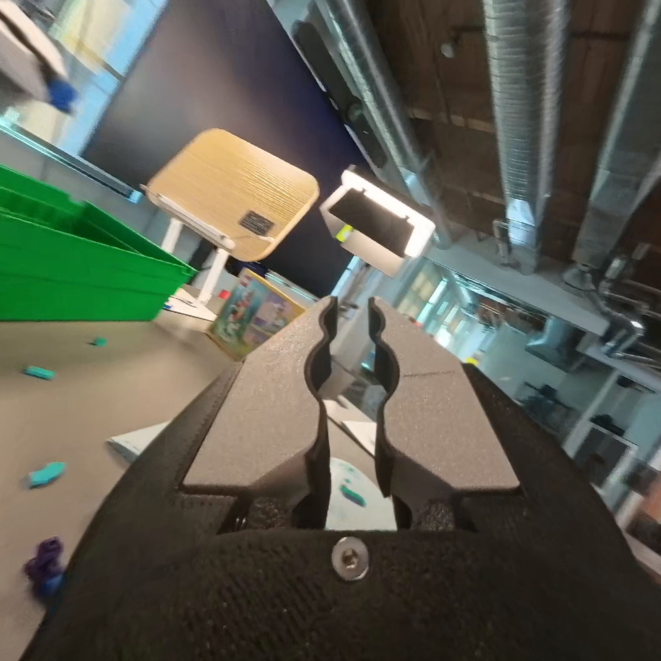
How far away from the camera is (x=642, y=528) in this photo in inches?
134.28

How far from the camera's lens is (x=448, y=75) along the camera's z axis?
3.01m

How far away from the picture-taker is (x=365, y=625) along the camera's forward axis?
1.72 inches

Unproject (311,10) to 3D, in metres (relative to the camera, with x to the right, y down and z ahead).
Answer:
(-0.137, -2.591, 2.680)

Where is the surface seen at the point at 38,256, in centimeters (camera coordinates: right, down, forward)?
(-26.1, -6.7, 32.1)

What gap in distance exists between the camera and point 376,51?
2.68 metres

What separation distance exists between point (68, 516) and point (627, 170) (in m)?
3.26

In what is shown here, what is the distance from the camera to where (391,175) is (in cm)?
416.5

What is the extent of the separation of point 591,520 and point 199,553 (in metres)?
0.07

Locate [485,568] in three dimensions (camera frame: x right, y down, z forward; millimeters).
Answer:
(23, 35, 47)

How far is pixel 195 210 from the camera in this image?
71.3 cm

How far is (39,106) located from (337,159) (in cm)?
188.5

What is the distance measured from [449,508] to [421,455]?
0.037 ft

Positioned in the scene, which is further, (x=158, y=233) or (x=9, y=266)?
(x=158, y=233)

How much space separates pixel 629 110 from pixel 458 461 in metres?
2.83

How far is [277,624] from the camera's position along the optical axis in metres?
0.04

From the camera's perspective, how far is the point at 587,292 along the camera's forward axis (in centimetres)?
405.1

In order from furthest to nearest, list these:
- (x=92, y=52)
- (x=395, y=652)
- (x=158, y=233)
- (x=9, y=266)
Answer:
(x=158, y=233) → (x=92, y=52) → (x=9, y=266) → (x=395, y=652)

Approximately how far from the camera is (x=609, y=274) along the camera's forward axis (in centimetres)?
336.8

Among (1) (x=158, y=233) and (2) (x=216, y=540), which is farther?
(1) (x=158, y=233)

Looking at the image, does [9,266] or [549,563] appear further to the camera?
[9,266]

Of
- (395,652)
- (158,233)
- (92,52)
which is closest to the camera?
(395,652)

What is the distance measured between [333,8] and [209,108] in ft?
5.60
